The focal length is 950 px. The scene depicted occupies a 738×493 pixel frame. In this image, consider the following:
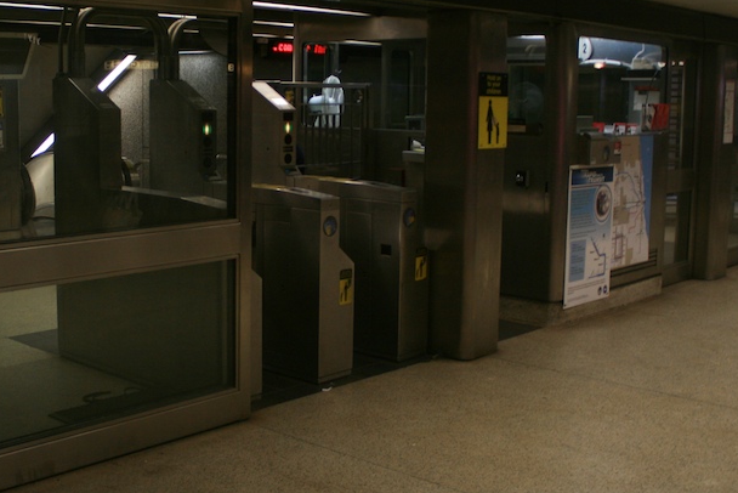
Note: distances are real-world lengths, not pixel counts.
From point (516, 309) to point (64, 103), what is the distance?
13.2 ft

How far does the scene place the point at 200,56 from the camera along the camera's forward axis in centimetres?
475

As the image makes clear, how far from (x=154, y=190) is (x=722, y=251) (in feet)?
21.2

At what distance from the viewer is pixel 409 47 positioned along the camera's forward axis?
10.3 meters

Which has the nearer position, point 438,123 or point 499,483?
point 499,483

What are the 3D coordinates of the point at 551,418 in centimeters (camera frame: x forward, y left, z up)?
(512, -95, -90)

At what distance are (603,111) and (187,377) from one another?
4730 millimetres

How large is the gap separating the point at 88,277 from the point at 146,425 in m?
0.80

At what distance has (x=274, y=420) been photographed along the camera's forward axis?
4936mm

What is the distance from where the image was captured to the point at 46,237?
13.1 ft

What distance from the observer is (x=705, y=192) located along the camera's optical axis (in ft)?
30.1

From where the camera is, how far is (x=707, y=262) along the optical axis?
9180mm

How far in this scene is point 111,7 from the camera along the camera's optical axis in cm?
411

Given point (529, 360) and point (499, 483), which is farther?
point (529, 360)

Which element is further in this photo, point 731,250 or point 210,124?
point 731,250

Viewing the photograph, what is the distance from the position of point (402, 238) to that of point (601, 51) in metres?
3.62

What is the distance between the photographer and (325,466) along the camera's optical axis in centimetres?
434

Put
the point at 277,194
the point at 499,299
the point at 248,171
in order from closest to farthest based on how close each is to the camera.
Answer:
1. the point at 248,171
2. the point at 277,194
3. the point at 499,299

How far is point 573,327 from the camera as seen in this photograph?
718 centimetres

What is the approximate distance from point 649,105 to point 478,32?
9.46 feet

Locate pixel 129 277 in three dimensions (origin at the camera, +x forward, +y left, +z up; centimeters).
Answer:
(467, 119, -15)

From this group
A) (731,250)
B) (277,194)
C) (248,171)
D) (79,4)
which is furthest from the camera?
(731,250)

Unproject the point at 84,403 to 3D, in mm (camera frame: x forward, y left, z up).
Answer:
(4536, 1367, -755)
